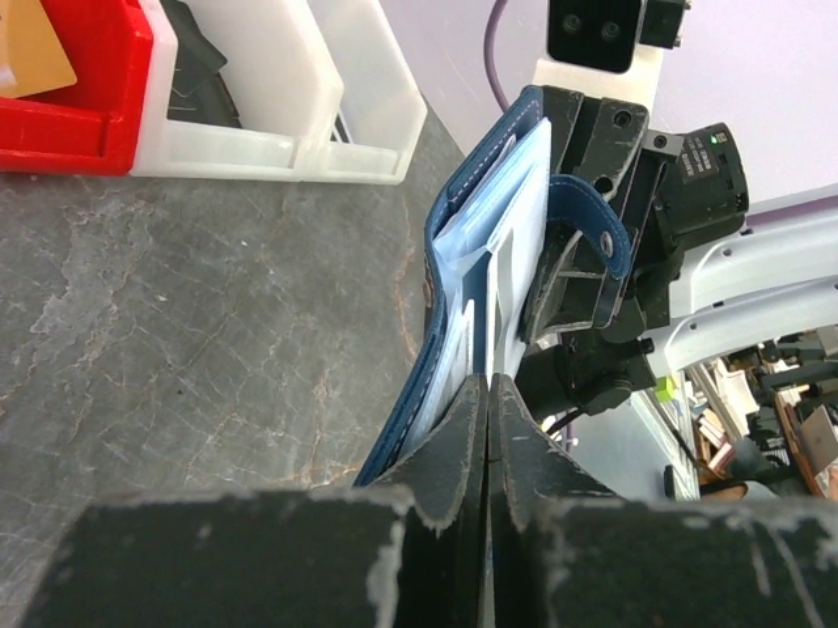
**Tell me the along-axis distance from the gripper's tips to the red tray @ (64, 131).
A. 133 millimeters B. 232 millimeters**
A

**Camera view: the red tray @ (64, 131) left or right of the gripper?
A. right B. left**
B

